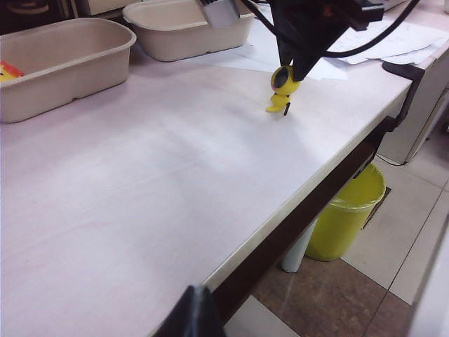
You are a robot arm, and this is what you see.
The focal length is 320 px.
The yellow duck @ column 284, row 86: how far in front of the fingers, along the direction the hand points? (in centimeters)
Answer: 25.3 cm
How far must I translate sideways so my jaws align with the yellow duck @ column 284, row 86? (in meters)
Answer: 0.060 m to the right
